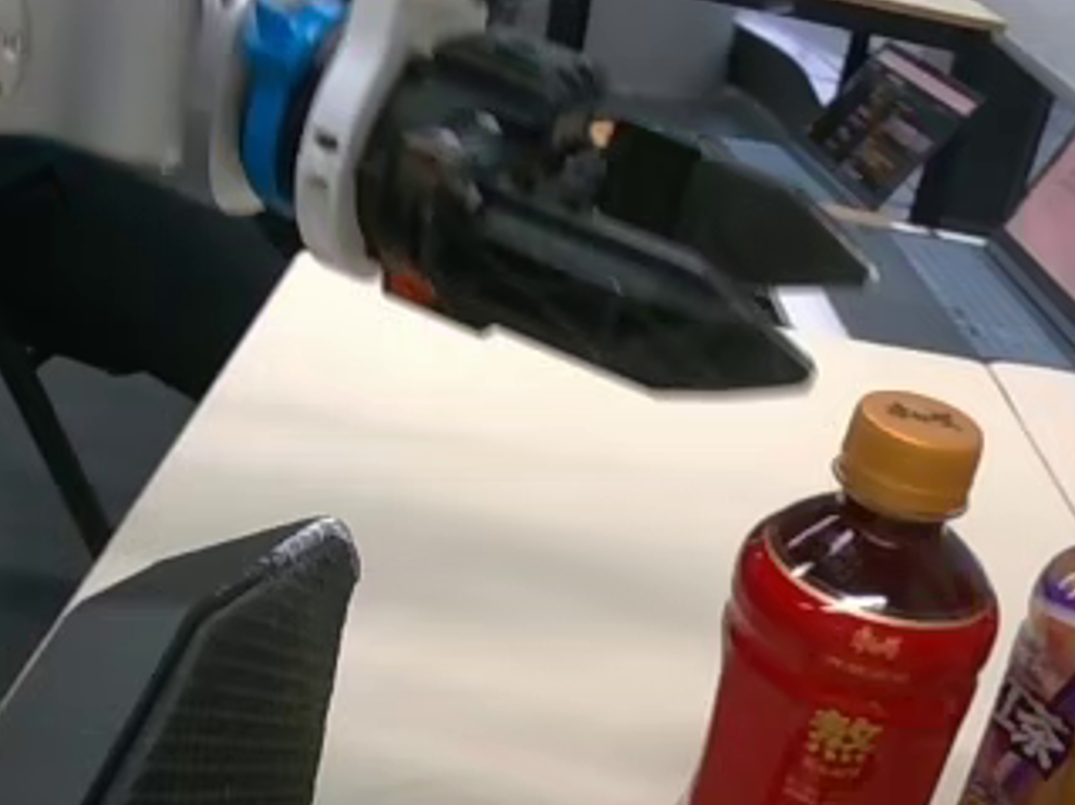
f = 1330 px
In this image, the depth of the gold cap is roughly 28.8cm.
Side to side, the width of the gold cap is about 2.8cm.
